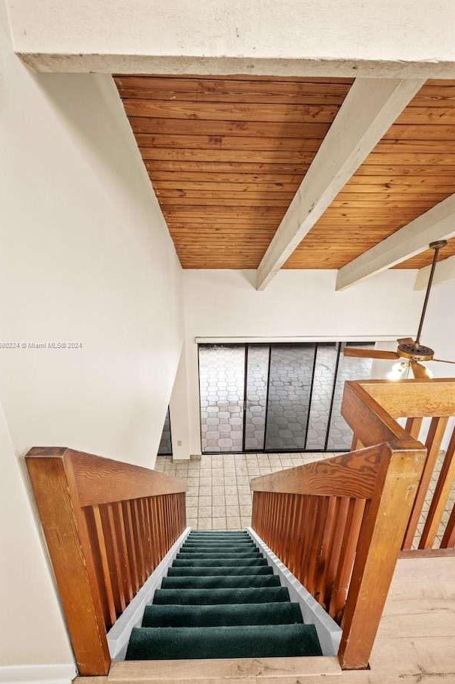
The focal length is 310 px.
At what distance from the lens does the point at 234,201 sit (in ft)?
8.30

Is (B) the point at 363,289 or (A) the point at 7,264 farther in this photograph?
(B) the point at 363,289

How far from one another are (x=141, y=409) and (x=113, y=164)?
4.45ft

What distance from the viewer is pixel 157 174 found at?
7.05 ft

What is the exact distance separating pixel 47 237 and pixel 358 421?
1075mm

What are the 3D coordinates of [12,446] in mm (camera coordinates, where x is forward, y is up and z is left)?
(638, -217, 448)

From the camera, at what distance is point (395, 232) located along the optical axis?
3315 millimetres

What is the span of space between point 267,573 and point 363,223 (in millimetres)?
3099

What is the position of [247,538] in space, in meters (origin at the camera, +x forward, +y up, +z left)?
(3.50, -2.23, -0.23)

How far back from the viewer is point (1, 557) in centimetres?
67

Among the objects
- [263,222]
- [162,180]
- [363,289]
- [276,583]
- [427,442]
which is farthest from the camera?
[363,289]

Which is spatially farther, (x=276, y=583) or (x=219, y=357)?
(x=219, y=357)

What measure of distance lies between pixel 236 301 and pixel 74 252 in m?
3.72

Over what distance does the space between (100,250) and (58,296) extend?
1.36ft

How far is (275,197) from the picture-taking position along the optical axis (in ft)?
8.09

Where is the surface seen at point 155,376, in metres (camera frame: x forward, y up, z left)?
(2.40, -0.27, 0.56)

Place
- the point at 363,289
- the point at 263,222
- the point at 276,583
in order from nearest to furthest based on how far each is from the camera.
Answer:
the point at 276,583 < the point at 263,222 < the point at 363,289

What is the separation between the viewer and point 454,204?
2.55 m

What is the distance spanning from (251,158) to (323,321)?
3.27 meters

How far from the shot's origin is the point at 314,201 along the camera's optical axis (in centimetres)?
196

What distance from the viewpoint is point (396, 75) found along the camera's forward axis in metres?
0.80

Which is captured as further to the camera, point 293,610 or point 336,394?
point 336,394

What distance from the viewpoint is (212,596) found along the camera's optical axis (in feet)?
5.21
